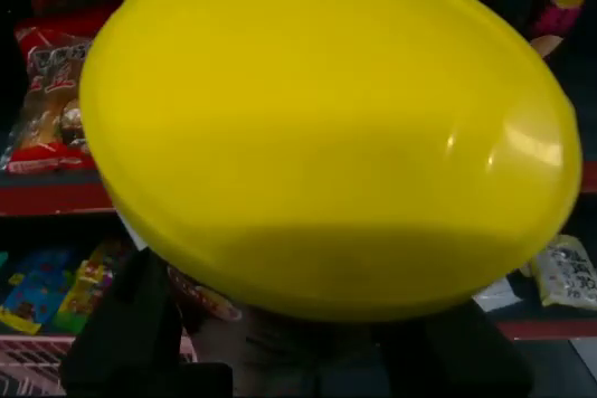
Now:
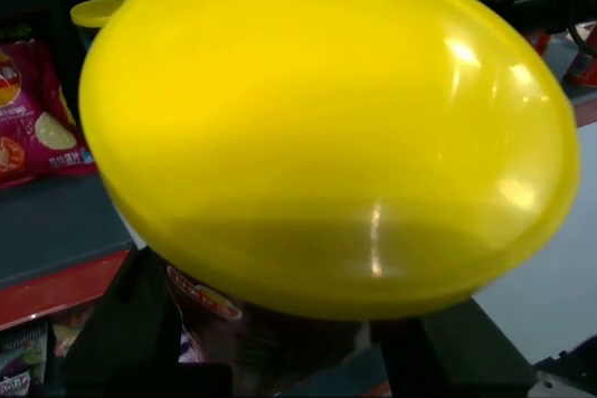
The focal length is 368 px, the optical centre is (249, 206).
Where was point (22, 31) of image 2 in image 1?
out of view
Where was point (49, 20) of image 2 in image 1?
out of view
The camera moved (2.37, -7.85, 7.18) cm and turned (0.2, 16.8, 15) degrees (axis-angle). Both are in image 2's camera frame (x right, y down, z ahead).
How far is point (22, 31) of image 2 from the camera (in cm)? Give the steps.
In image 1: out of view, so can't triangulate
Estimated depth ≈ 45.9 cm
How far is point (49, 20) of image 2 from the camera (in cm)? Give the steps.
In image 1: out of view, so can't triangulate
Estimated depth ≈ 48.7 cm
